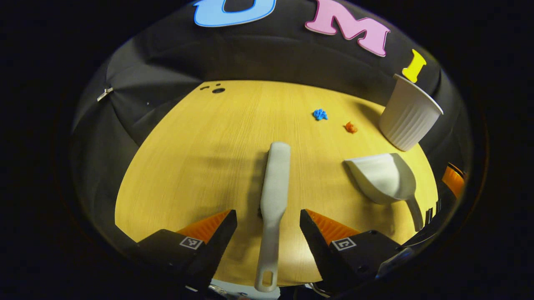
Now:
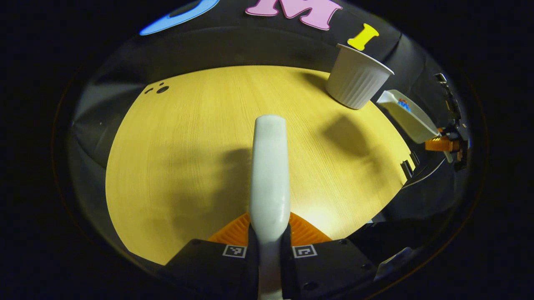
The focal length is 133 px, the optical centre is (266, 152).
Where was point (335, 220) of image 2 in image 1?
hidden
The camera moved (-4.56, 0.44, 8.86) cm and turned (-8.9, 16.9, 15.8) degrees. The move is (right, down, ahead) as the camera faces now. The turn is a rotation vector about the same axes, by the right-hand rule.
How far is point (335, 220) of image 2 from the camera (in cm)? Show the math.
Match in image 1: hidden, so can't triangulate
Depth by eye ≈ 19.8 cm
